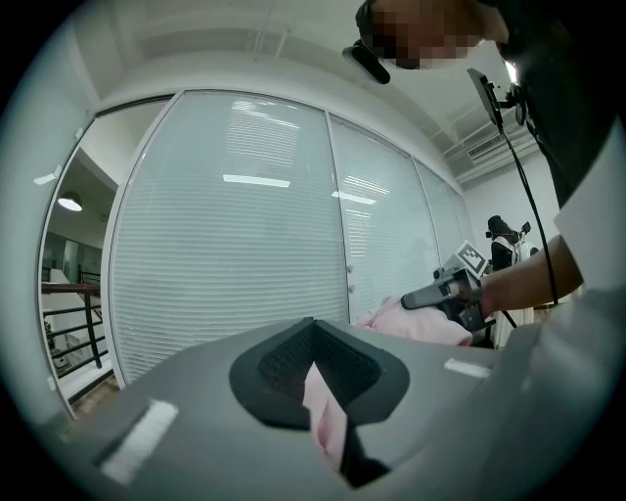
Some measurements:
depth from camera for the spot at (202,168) 21.8 in
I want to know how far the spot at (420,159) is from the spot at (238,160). 84.9 in
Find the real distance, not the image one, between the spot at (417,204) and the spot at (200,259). 66.5 in
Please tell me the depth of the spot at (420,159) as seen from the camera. 60.5 in
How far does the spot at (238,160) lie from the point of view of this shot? 24.9 in
